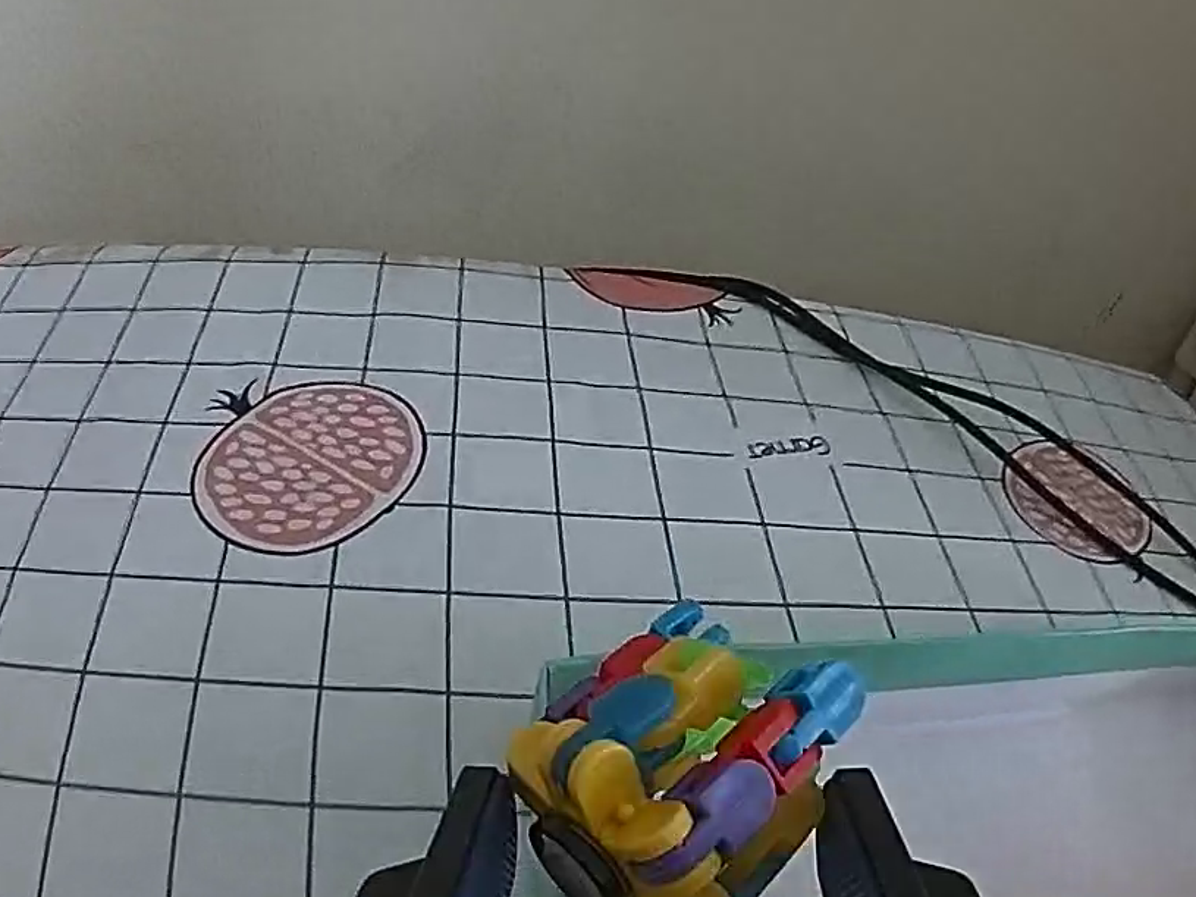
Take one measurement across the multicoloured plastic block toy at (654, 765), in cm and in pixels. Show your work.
True size: about 3.7 cm
Opposite edges: (541, 720), (812, 828)
Apparent size = sqrt((812 - 541)^2 + (828 - 720)^2) = 292 px
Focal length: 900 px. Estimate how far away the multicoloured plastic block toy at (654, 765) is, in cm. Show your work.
Depth = focal length * true size / apparent size = 900 * 3.7 / 292 = 11.4 cm
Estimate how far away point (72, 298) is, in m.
0.263
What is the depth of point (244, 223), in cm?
37.1
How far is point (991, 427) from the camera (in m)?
0.321
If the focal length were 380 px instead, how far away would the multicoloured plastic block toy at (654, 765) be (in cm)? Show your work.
Depth = focal length * true size / apparent size = 380 * 3.7 / 292 = 4.8 cm
